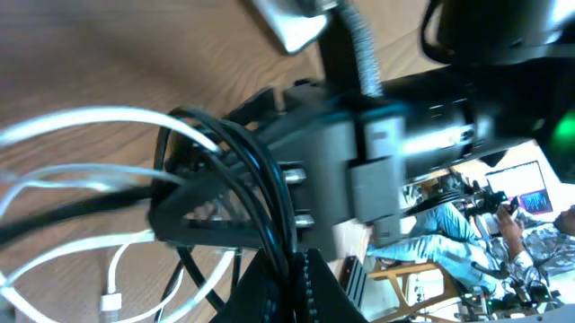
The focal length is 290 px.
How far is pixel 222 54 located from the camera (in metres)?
0.530

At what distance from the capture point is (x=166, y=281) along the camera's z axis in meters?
0.325

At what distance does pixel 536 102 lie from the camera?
0.152 meters

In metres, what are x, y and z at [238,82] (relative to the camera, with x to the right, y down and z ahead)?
(-0.095, -0.148, 0.542)

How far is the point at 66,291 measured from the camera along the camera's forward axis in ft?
0.836

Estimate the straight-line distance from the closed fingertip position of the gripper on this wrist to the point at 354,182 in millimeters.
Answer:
40

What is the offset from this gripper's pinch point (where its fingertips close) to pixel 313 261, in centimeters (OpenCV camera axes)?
(0.7, -0.6, -1.3)

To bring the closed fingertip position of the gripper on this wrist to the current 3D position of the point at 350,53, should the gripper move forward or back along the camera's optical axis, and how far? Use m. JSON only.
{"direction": "forward", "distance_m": 0.037}

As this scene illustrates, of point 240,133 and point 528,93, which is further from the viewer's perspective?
point 528,93

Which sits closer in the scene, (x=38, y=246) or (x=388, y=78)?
(x=38, y=246)

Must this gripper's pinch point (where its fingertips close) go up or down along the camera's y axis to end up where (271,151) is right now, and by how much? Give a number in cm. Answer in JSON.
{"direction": "up", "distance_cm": 3.7}

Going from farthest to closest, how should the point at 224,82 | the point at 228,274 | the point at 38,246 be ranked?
the point at 224,82 → the point at 228,274 → the point at 38,246

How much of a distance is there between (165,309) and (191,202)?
10.61 inches

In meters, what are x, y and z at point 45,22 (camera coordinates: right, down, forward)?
(-0.262, -0.149, 0.310)

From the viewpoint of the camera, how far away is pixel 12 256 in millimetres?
235

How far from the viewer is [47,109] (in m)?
0.287

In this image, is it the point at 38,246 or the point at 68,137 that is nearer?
the point at 38,246

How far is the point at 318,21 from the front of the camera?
12.3 centimetres

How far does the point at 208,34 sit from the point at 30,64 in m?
0.288

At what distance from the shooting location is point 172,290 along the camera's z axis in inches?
12.86

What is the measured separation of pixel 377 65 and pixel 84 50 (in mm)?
644

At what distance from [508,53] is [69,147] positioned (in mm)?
360

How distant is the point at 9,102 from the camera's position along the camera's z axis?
0.870ft

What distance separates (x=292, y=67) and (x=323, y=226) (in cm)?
67.4

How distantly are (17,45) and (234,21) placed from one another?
39.0 cm

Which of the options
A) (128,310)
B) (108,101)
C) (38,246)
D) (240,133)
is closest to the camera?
(240,133)

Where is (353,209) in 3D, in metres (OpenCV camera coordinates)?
(0.025, 0.019, 0.115)
